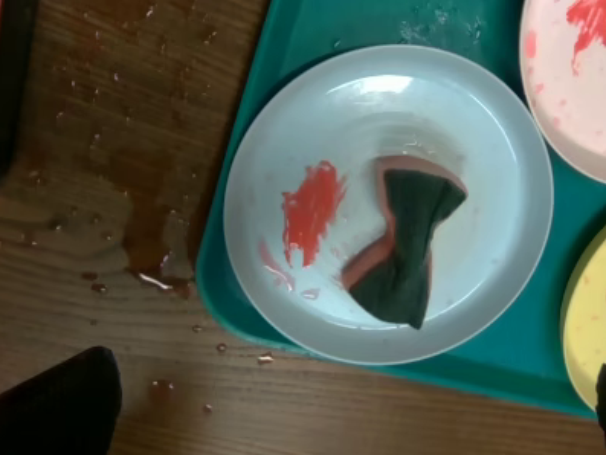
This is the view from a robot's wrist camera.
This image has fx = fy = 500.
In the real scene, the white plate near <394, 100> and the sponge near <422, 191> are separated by 5.4 centimeters, point to point.
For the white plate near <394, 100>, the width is 18.7 centimeters.
